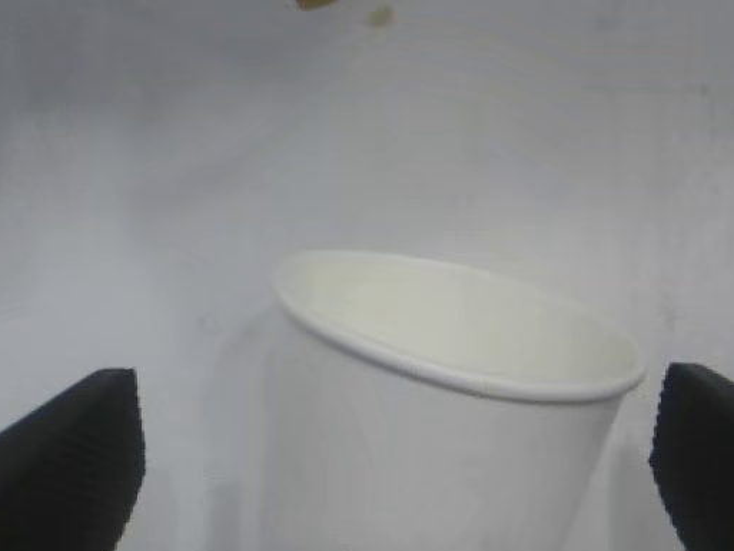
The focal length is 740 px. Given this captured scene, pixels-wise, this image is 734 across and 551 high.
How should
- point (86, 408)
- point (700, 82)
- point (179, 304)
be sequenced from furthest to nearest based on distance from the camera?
point (179, 304) → point (700, 82) → point (86, 408)

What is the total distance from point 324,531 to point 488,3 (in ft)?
0.41

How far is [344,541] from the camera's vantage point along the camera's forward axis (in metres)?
0.17

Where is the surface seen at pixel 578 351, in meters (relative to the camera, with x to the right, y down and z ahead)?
(0.045, 0.016, 0.157)

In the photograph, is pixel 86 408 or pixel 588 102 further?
pixel 588 102

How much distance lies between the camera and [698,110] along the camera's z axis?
150 millimetres

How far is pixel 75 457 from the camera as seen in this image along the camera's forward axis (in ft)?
0.34

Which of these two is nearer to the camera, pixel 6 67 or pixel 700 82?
pixel 700 82

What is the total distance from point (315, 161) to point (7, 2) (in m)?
0.09

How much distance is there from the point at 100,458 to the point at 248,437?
0.223ft

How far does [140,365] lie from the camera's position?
18.4 cm

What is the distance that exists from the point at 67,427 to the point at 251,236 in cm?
8.2

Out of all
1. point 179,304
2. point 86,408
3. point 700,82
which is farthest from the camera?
point 179,304

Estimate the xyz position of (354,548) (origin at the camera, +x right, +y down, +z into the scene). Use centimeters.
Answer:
(-0.3, 6.1, 16.8)

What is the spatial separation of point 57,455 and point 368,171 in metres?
0.09

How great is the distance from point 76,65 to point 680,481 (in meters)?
0.17

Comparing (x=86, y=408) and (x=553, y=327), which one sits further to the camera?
(x=553, y=327)

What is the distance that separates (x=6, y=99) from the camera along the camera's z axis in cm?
19.3

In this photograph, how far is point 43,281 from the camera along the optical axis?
19.1 centimetres

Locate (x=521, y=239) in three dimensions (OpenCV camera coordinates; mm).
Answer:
(34, -8, 160)

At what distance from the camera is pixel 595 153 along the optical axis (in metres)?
0.16

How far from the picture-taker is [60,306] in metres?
0.19

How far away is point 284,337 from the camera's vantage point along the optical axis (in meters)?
0.17
